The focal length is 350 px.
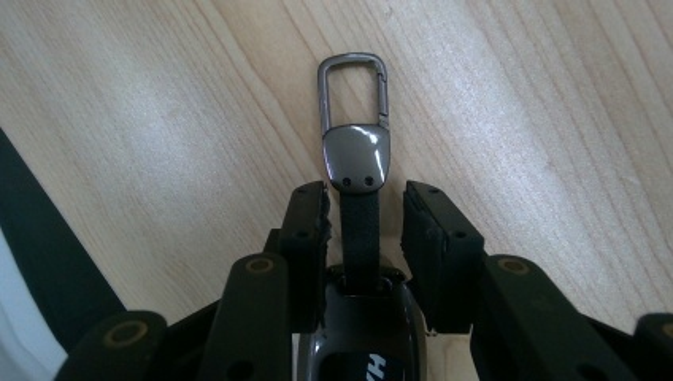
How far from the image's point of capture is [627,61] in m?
0.104

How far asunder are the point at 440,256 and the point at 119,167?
0.367 ft

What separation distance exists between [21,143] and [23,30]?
38 millimetres

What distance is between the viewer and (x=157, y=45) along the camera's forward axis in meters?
0.113

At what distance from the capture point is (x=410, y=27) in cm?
10.7

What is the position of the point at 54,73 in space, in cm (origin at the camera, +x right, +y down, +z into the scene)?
(-9.6, -4.0, 11.7)

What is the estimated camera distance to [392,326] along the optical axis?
3.37 inches

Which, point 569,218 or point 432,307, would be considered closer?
point 432,307

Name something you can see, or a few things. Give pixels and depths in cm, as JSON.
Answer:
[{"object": "grey metal carabiner clip", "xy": [354, 119], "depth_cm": 11.3}]

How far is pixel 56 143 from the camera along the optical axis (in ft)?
0.397

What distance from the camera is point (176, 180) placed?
120mm

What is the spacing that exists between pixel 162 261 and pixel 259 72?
0.248ft

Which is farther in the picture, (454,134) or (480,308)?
(454,134)

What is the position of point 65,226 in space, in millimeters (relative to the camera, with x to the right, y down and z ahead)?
(-100, 13, 126)

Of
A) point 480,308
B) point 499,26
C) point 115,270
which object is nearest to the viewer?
point 480,308

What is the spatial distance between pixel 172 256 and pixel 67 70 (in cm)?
7.3

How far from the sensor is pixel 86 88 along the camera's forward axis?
117mm

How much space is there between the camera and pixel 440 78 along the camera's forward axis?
109 mm
